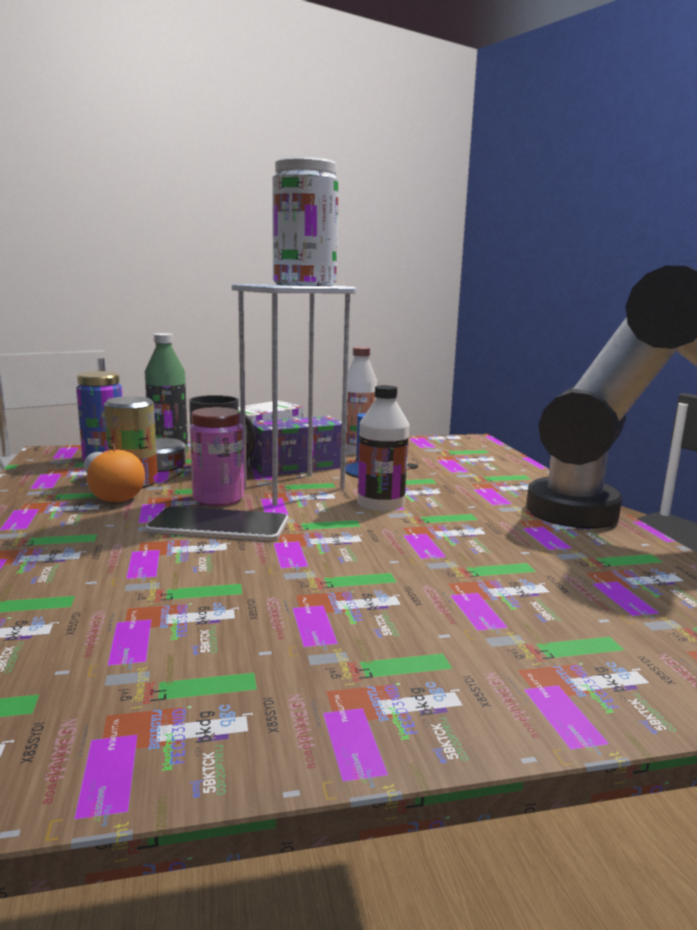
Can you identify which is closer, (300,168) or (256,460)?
(300,168)

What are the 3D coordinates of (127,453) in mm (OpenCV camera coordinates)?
(-292, -15, 879)

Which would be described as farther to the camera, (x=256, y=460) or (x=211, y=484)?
(x=256, y=460)

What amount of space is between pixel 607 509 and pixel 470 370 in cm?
370.8

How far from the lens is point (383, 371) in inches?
167.39

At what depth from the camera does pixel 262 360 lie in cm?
376.1

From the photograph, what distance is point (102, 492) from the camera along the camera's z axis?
2.811 feet

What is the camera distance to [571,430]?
82.2cm

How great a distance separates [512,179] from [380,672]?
4.01m

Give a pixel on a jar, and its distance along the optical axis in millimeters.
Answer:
(217, 456), 856 millimeters

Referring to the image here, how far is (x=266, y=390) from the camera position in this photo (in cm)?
382.2

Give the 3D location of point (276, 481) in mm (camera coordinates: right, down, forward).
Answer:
(-96, 22, 884)

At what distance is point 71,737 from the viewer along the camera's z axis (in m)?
0.44

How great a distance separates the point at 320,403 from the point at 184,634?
3515 mm

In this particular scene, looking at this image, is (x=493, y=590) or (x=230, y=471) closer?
(x=493, y=590)

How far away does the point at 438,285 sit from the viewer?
4.33 meters

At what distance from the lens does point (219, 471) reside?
863mm

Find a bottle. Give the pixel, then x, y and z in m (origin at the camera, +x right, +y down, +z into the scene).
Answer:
[167, 390], at (-0.294, -0.122, 1.079)

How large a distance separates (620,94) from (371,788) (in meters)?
3.80
